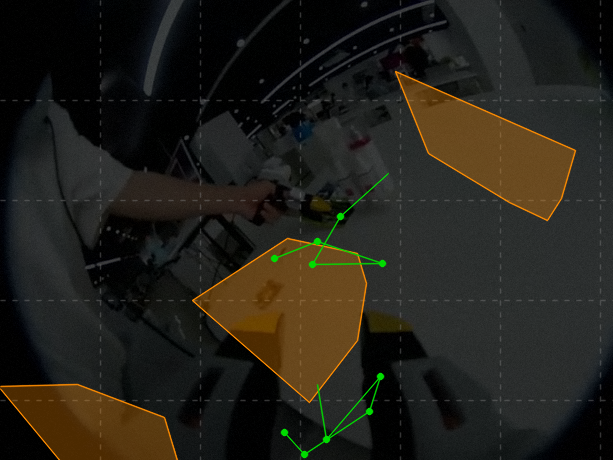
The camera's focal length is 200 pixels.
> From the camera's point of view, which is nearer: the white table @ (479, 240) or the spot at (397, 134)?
The white table @ (479, 240)
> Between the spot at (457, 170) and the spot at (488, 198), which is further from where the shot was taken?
The spot at (457, 170)
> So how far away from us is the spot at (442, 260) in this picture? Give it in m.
0.205 meters
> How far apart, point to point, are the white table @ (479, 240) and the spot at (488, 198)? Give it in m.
0.083 meters
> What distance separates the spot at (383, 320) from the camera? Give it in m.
0.093 meters
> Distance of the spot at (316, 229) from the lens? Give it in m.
0.444 meters
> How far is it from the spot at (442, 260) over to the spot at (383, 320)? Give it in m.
0.160 meters
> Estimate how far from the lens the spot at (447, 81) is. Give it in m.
1.461 meters
